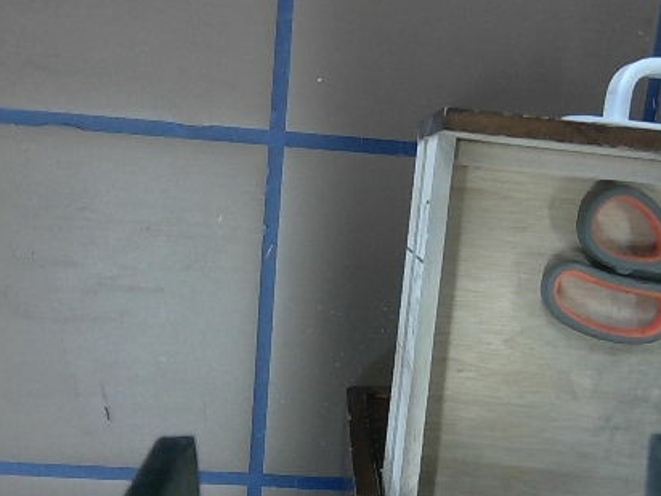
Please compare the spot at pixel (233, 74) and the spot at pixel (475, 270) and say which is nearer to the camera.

the spot at pixel (475, 270)

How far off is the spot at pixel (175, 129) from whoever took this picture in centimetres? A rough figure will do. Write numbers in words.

forty-eight centimetres

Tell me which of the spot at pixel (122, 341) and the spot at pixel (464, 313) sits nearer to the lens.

the spot at pixel (464, 313)

